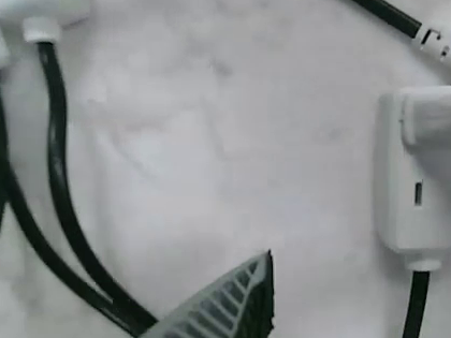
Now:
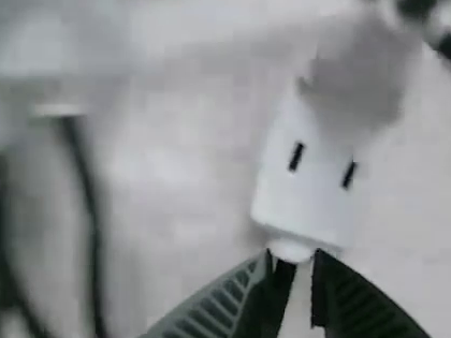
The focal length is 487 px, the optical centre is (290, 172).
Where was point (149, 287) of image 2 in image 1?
[119, 186]
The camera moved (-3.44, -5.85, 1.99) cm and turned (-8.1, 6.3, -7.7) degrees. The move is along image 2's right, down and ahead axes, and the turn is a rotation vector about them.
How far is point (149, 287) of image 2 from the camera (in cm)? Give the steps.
Same point in image 1: (119, 186)
Lens distortion: small
Corrected for the turn = (119, 186) rotated by (8.1, -6.3, 7.7) degrees = (59, 88)
Parallax in y = 88 - 287 = -199 px
Pixels from centre = 88 - 172 = -84 px
Depth = (focal length * move down - pixels from centre * move ahead) / parallax = (487 * (-5.85) - (-84) * 1.99) / (-199) = (-2848.95 - (-167.16)) / (-199) = -2681.79 / (-199) = 13.5 cm
